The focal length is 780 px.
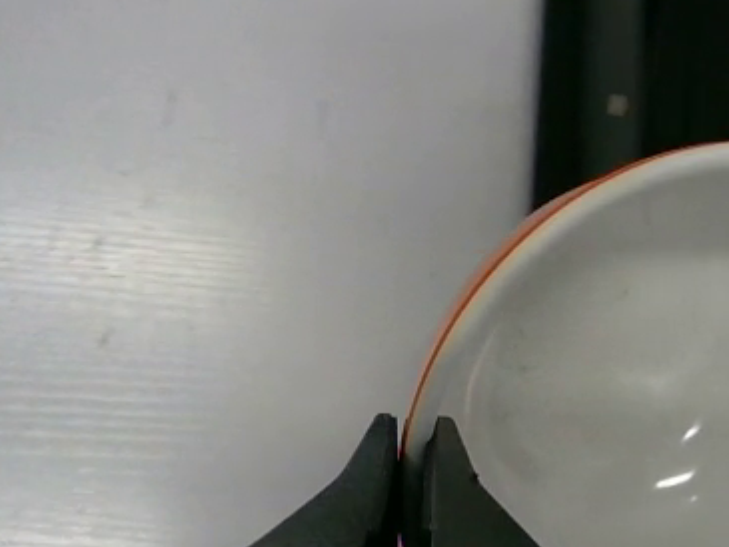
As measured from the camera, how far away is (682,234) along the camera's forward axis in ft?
0.496

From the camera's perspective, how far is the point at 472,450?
16.5cm

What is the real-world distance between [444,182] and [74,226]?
160 mm

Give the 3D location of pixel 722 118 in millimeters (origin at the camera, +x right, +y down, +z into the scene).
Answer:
(167, -73, 355)

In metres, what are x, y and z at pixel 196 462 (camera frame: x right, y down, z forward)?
(-0.071, 0.081, 0.336)

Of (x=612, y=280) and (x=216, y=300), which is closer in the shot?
(x=612, y=280)

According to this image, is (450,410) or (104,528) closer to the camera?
(450,410)

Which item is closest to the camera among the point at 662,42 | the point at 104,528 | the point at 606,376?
the point at 606,376

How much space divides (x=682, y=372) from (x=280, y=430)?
0.678 feet

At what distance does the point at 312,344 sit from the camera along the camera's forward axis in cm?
34.8

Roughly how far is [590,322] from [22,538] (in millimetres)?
262

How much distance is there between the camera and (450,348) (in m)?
0.128

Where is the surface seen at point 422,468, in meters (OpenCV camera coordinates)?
(0.009, 0.030, 0.118)

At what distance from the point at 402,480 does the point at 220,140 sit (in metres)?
0.268

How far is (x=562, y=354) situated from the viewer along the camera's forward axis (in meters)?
0.170

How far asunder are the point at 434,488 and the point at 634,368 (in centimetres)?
8.8

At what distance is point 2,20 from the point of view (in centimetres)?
34.4

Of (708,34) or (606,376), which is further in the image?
(708,34)

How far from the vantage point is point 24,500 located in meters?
0.325

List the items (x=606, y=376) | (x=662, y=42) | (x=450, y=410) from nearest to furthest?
1. (x=450, y=410)
2. (x=606, y=376)
3. (x=662, y=42)

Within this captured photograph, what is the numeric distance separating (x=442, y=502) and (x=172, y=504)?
26.1 cm

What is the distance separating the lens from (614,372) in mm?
173

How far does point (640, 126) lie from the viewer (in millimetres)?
267
